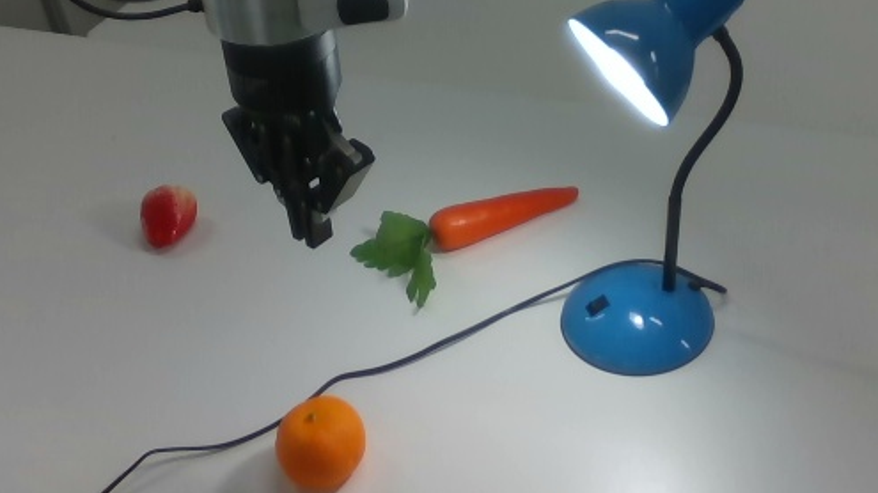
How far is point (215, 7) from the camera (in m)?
0.658
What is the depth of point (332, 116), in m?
0.715
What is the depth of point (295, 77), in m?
0.682
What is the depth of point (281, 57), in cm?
67.3
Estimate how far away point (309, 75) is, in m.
0.687
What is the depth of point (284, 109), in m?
0.692
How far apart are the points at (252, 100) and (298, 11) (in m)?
0.074
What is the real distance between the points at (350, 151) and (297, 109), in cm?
4.7
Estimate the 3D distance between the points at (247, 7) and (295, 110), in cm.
8.0
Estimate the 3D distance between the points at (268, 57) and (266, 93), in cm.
2.6
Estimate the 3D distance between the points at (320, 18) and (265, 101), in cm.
7.0
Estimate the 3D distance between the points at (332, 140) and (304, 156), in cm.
3.0
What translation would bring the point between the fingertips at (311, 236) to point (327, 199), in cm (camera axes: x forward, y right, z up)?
-6.1, 1.8, 3.1
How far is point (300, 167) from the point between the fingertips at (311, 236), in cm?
8.2
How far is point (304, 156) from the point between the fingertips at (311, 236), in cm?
8.8
